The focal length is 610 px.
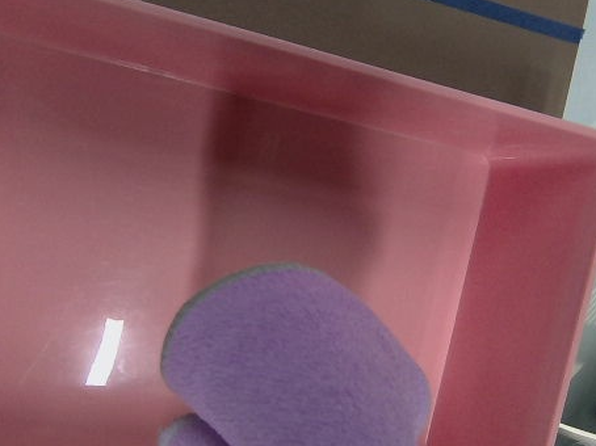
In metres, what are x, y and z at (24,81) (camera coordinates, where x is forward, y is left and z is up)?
(0.319, 0.141, 0.073)

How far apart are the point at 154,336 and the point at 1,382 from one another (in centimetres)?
8.3

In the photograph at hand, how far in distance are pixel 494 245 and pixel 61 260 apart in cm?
25.3

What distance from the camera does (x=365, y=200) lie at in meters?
0.370

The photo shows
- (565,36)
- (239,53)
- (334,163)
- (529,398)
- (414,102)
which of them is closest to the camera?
(239,53)

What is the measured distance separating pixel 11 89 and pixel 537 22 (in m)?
0.313

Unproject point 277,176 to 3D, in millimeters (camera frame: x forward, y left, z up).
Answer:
(356, 12, 27)

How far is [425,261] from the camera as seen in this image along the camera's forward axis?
1.259ft

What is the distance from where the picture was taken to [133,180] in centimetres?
33.7

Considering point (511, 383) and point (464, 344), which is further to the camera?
point (464, 344)

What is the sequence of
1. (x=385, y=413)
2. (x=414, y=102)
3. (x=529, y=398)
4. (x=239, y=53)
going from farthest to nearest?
(x=529, y=398)
(x=414, y=102)
(x=239, y=53)
(x=385, y=413)

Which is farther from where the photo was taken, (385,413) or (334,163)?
(334,163)

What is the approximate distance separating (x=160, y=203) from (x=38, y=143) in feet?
0.228

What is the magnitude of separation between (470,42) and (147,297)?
24.8 cm

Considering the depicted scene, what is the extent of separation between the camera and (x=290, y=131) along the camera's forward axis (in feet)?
1.166

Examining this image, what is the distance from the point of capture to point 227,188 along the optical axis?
0.350 m

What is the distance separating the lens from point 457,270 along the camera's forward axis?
0.390 metres

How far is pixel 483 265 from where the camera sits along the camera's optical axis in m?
0.378

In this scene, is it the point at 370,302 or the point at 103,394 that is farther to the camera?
the point at 370,302

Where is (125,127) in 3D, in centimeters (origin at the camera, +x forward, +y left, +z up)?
(33.4, 9.4, 5.2)

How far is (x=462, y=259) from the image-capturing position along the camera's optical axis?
15.35 inches

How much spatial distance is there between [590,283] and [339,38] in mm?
194

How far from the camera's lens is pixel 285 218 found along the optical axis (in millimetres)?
359
